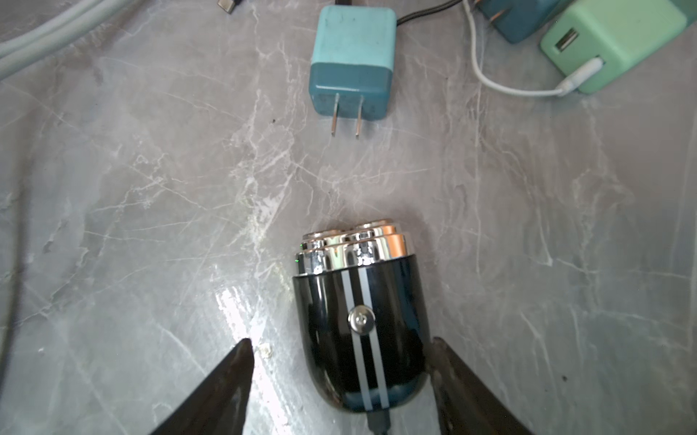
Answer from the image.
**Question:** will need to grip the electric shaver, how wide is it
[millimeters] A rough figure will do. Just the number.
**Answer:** 52

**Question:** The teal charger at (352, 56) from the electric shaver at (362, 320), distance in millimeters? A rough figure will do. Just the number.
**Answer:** 113

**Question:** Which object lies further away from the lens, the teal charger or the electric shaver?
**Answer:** teal charger

